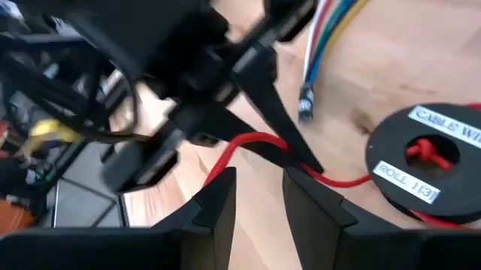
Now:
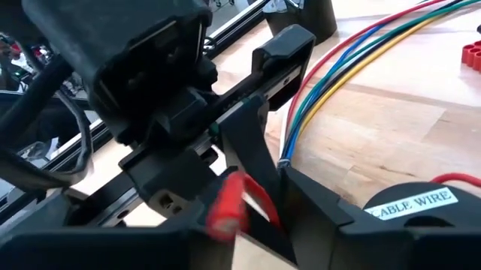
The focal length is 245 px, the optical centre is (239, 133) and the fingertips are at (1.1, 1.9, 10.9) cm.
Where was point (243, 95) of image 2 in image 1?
[257, 38]
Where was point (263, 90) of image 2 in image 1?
[275, 29]
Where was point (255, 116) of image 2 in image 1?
[265, 65]
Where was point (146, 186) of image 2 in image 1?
[187, 131]
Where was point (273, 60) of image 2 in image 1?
[281, 3]
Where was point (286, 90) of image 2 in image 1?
[301, 22]
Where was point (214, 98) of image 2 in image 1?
[230, 49]
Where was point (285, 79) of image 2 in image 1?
[296, 13]
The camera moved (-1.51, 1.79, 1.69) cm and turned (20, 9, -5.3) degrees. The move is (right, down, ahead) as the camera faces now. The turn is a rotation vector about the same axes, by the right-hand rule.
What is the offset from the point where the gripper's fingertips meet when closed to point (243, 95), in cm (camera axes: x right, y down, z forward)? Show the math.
In image 1: (257, 38)
Lens distortion: small
Corrected for the turn = (257, 38) rotated by (-20, -9, 5.3) degrees = (222, 128)
Disparity in y = 128 - 95 = 33 px
Pixels from centre = 128 - 133 = -5 px
Depth = (focal length · move down - pixels from centre · move ahead) / disparity = (245 · 1.79 - (-5) · 1.69) / 33 = (438.55 - (-8.45)) / 33 = 447 / 33 = 13.5 cm
Right of the camera = (x - centre x) · depth / focal length = (243 - 239) · 13.5 / 245 = 0.2 cm
Down from the camera = (y - centre y) · depth / focal length = (95 - 133) · 13.5 / 245 = -2.1 cm
Offset = (right, down, depth) - fingertips = (0.2, -2.1, 13.5) - (1.1, 1.9, 10.9) = (-0.9, -4.0, 2.6) cm
Between the fingers? no
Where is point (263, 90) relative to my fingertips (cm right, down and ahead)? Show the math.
In image 1: (275, 29)
Lens distortion: small
Corrected for the turn = (275, 29) rotated by (-20, -9, 5.3) degrees = (240, 122)
Disparity in y = 122 - 90 = 32 px
Pixels from centre = 122 - 133 = -11 px
Depth = (focal length · move down - pixels from centre · move ahead) / disparity = (245 · 1.79 - (-11) · 1.69) / 32 = (438.55 - (-18.59)) / 32 = 457.14 / 32 = 14.3 cm
Right of the camera = (x - centre x) · depth / focal length = (263 - 239) · 14.3 / 245 = 1.4 cm
Down from the camera = (y - centre y) · depth / focal length = (90 - 133) · 14.3 / 245 = -2.5 cm
Offset = (right, down, depth) - fingertips = (1.4, -2.5, 14.3) - (1.1, 1.9, 10.9) = (0.3, -4.4, 3.4) cm
Between the fingers? no
